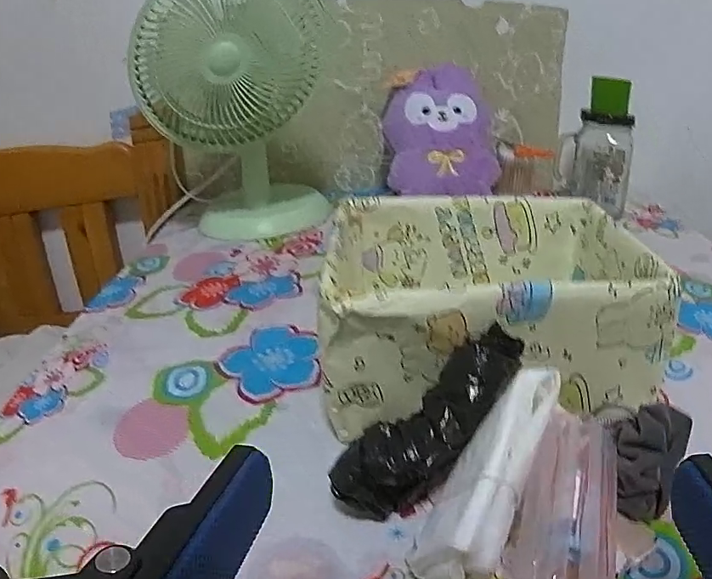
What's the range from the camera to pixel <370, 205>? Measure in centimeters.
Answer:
38.0 cm
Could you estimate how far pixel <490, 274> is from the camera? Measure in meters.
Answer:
0.395 m
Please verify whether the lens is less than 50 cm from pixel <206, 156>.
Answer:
no
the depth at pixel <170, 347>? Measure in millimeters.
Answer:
404 mm
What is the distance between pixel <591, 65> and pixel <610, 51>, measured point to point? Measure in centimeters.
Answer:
3.8 cm
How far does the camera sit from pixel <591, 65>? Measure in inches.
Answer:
26.1 in
